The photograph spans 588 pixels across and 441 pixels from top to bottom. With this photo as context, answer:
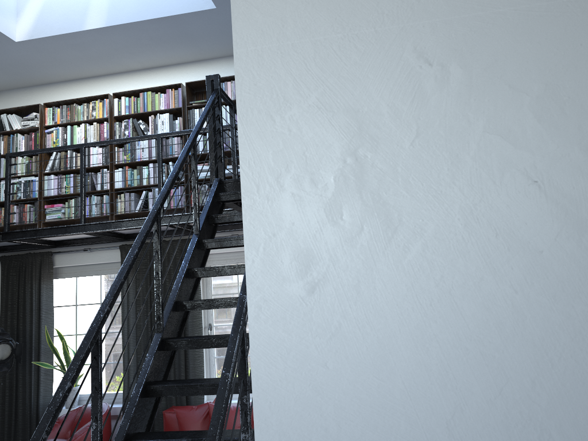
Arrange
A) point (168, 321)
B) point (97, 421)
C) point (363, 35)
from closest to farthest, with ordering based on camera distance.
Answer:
point (363, 35), point (97, 421), point (168, 321)

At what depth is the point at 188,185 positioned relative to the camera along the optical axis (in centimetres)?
571

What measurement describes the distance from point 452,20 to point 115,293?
166cm

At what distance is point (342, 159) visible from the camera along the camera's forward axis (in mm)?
907

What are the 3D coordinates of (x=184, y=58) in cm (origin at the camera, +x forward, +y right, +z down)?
(606, -130, -168)

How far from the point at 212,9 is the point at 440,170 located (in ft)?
15.4

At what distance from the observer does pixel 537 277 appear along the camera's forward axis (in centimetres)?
82

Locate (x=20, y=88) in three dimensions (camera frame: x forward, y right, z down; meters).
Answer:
(6.53, -3.51, -1.44)

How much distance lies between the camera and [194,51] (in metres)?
5.89

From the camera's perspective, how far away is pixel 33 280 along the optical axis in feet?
19.6

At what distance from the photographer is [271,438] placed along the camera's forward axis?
0.85m

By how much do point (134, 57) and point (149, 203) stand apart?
174cm

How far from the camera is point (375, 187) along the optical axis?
0.89 metres

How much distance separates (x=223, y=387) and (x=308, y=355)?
81 cm

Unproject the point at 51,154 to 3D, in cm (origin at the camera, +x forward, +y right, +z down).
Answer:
(614, -293, -55)

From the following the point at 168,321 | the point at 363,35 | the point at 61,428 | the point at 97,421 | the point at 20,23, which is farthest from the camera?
the point at 20,23

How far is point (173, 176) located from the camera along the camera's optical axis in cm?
276

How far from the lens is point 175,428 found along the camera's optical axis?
506 cm

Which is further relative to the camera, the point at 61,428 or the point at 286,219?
the point at 61,428

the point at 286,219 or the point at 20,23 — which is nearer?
the point at 286,219

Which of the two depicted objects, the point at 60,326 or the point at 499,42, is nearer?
the point at 499,42

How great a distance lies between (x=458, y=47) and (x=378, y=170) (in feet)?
0.86

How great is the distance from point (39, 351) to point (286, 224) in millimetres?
5950
